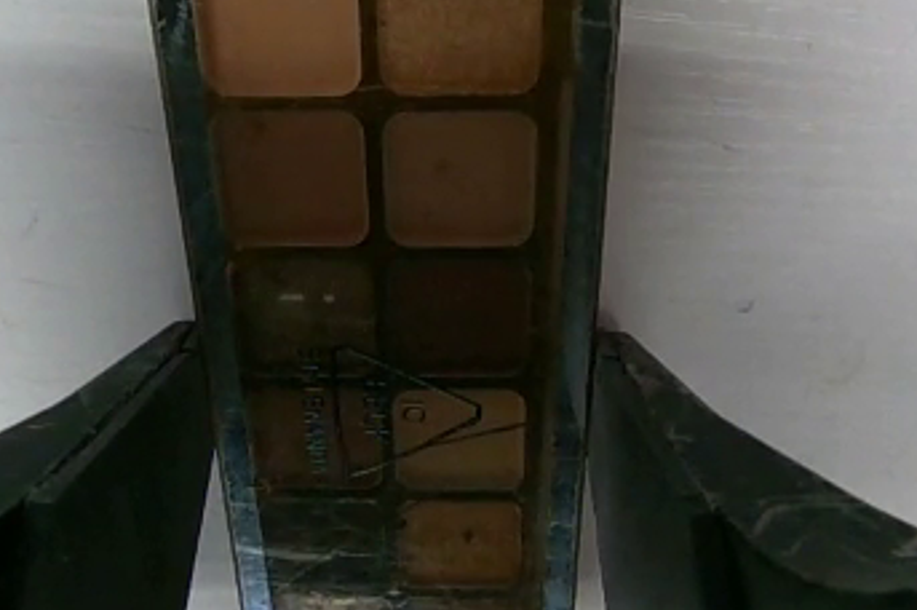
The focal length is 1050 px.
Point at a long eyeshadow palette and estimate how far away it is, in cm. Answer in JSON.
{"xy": [391, 70], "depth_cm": 12.4}
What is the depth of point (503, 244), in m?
0.134
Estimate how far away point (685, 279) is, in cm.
14.3
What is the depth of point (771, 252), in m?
0.140
